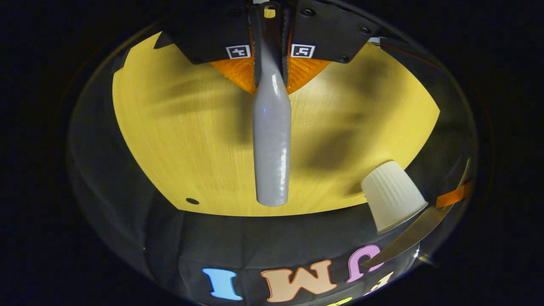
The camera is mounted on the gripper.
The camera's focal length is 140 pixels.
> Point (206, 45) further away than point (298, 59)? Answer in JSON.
{"value": false}
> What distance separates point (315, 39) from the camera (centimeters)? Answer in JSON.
{"value_cm": 5.3}
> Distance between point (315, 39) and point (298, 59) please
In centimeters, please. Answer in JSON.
{"value_cm": 2.8}
